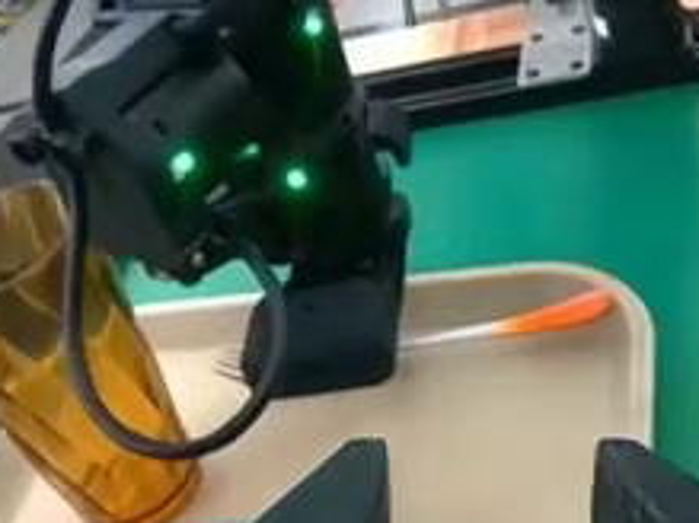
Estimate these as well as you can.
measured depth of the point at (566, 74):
700mm
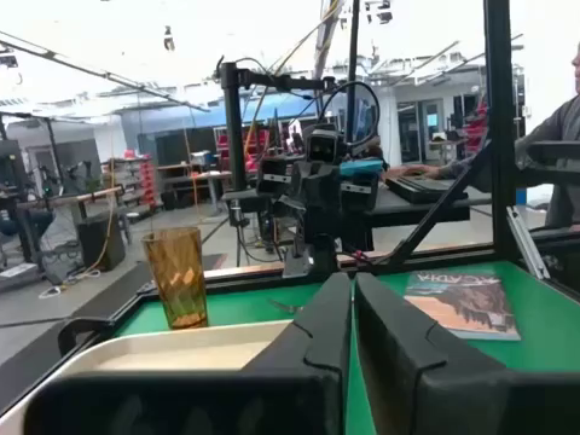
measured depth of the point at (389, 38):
4441mm
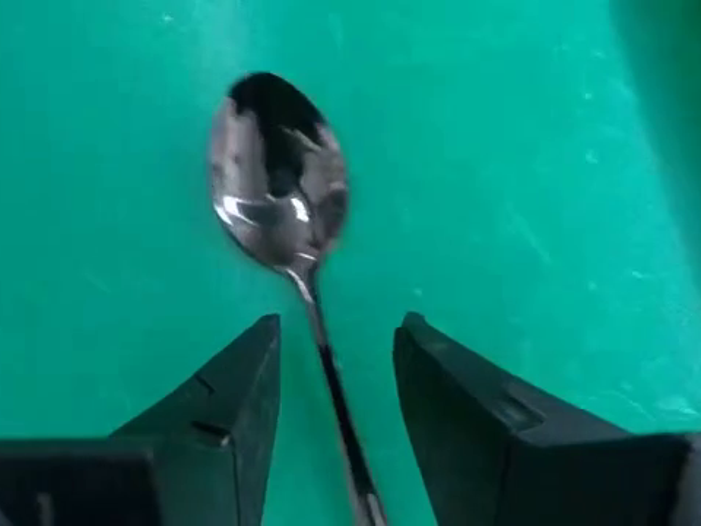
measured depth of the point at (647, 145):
150mm
